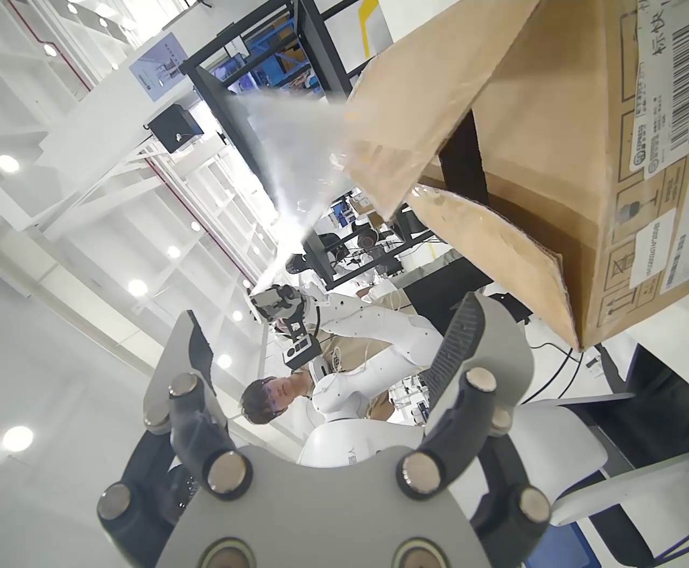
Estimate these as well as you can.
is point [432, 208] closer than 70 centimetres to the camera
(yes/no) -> yes
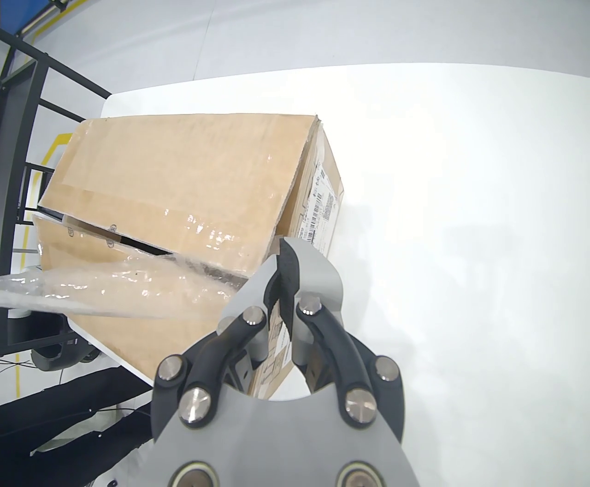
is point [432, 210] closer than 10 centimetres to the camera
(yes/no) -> no
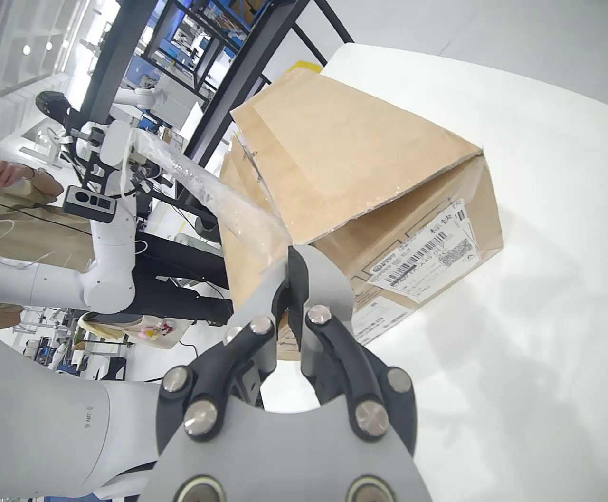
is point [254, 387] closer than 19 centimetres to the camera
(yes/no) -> yes
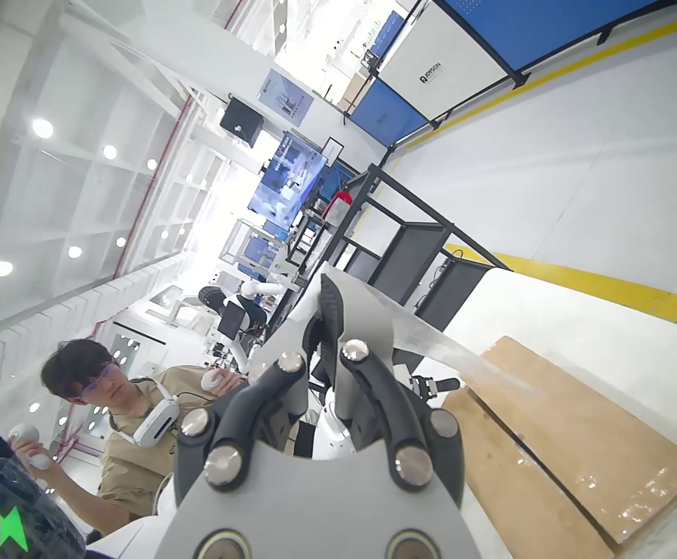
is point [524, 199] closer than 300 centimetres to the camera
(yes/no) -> yes
